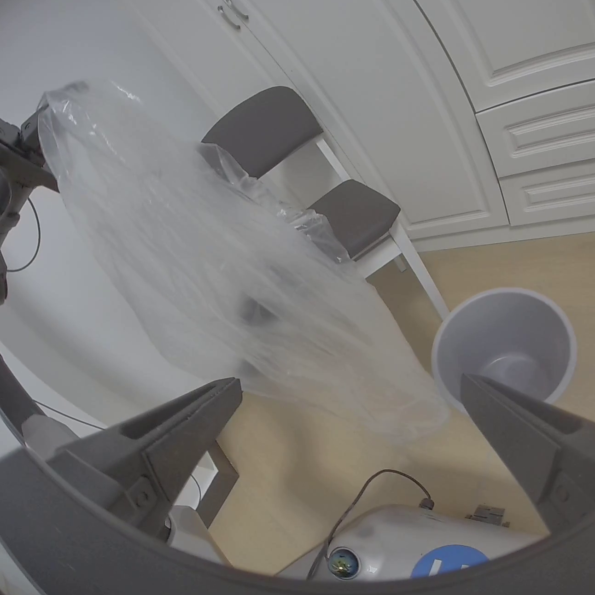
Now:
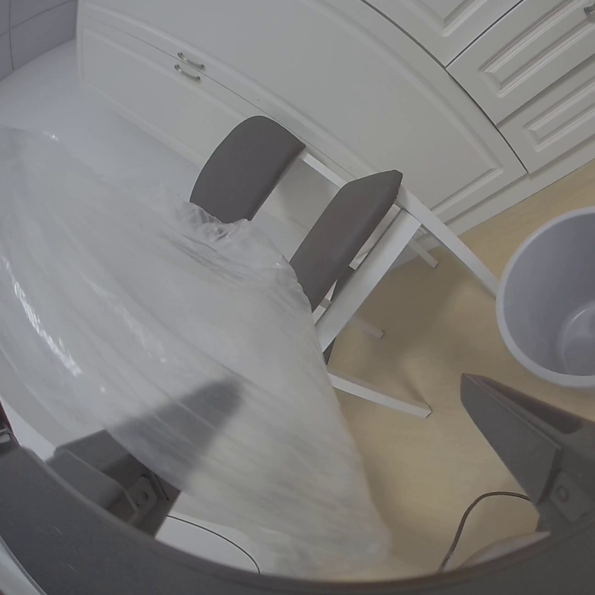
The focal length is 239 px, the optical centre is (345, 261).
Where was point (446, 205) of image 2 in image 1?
[430, 224]
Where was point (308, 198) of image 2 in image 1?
[309, 175]
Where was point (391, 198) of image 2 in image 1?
[383, 230]
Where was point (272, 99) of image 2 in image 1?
[306, 75]
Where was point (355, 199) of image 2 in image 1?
[354, 210]
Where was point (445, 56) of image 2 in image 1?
[479, 103]
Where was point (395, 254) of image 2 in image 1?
[371, 270]
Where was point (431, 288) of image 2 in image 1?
[393, 289]
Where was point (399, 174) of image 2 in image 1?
[397, 209]
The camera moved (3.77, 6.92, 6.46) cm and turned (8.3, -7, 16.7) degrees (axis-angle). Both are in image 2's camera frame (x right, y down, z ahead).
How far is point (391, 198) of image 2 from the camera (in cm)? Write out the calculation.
Same point in image 1: (383, 230)
Lens distortion: small
Without the rotation = (383, 230) rotated by (-8.3, 7, -16.7) degrees = (407, 250)
Parallax in y = 250 - 198 = 52 px
Pixels from centre = 250 - 261 = -11 px
Depth = (focal length · move down - pixels from centre · move ahead) / parallax = (239 · 6.92 - (-11) · 6.46) / 52 = (1653.88 - (-71.06)) / 52 = 1724.94 / 52 = 33.2 cm
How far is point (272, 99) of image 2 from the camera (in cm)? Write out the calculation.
Same point in image 1: (306, 75)
Lens distortion: too large to triangulate
Depth by eye ≈ 58.3 cm
